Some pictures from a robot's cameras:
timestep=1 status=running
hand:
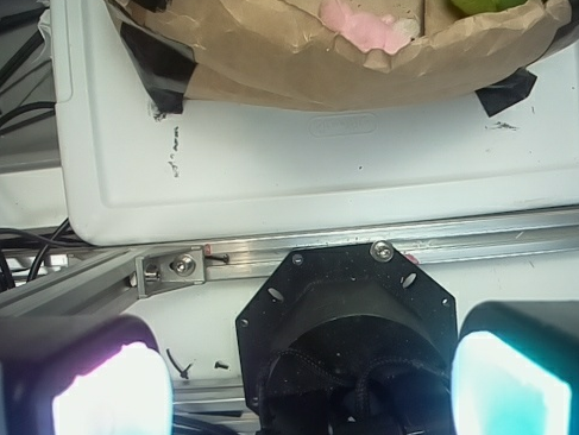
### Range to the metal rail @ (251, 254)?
Its depth is about 266 millimeters.

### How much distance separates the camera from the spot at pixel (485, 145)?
The camera is 261 millimeters from the spot at pixel (485, 145).

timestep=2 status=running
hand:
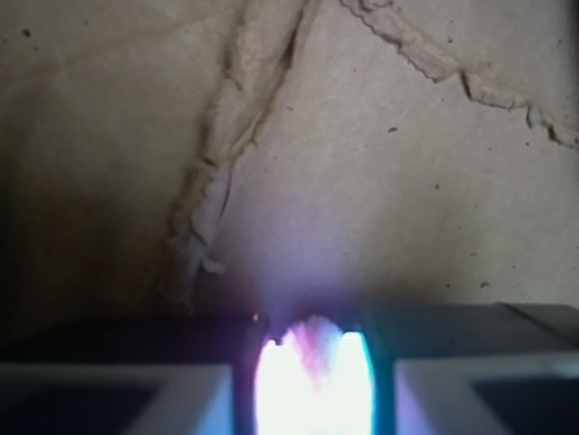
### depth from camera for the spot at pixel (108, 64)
The camera is 48 millimeters from the spot at pixel (108, 64).

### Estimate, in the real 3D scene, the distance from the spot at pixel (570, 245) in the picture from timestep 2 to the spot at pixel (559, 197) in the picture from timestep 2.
~9 millimeters

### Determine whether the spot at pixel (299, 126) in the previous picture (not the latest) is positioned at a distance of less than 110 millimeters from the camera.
no

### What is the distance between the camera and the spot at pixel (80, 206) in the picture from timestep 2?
Maybe 52 millimeters.

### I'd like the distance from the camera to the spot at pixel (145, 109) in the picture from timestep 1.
Maybe 271 millimeters.

